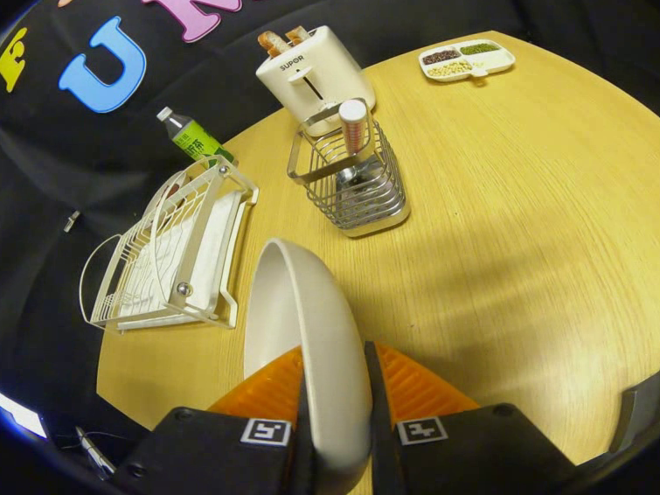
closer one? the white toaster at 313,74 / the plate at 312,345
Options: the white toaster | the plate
the plate
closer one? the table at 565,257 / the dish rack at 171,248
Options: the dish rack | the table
the table
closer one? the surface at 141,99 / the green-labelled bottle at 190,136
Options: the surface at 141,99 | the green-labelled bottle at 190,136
the green-labelled bottle at 190,136
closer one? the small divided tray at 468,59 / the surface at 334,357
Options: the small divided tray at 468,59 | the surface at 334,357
the surface at 334,357
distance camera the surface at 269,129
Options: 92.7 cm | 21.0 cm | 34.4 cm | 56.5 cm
56.5 cm
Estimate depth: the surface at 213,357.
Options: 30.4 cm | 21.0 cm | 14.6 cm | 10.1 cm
30.4 cm
